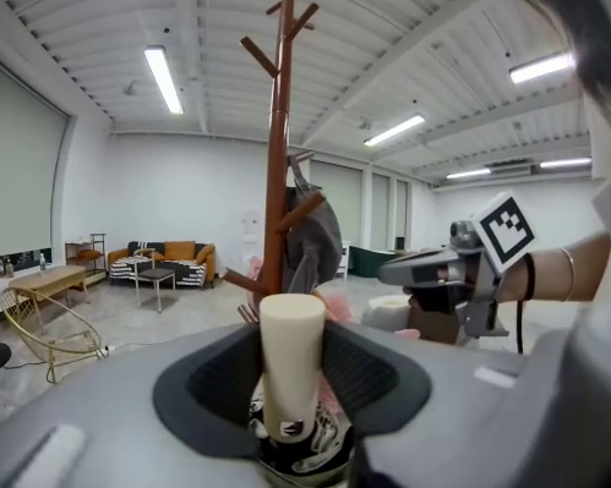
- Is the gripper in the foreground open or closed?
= It is partly closed, with its dark jaws on either side of a pale cylindrical object.
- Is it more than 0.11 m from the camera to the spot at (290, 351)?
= No
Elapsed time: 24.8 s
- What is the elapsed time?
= The elapsed time is 24.8 s.
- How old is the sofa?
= I can't tell the sofa's age from the photo.
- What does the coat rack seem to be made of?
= It seems to be made of reddish-brown wood.
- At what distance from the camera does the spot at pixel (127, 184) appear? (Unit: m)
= 2.27
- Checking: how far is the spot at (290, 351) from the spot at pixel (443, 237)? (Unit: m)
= 6.15
